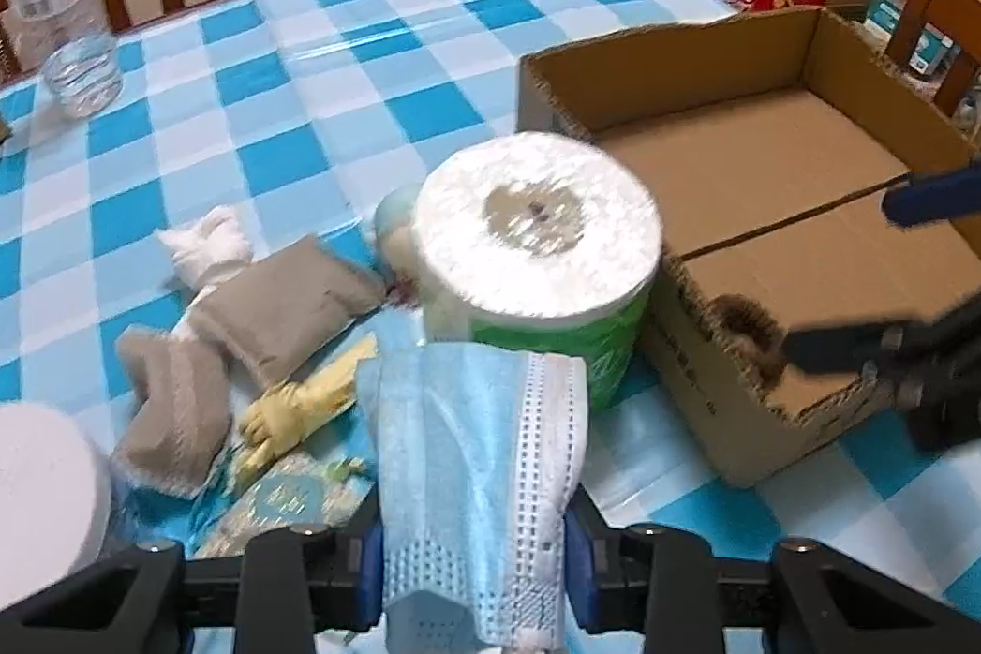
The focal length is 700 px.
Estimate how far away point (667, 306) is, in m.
0.292
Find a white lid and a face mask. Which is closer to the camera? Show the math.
White lid: pixel (11, 515), depth ≈ 21.6 cm
Face mask: pixel (480, 436), depth ≈ 12.9 cm
Compare the depths: 12.9 < 21.6
Closer to the camera: face mask
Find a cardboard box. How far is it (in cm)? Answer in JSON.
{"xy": [766, 131], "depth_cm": 42.3}
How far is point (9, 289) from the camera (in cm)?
37.0
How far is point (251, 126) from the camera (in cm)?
45.2
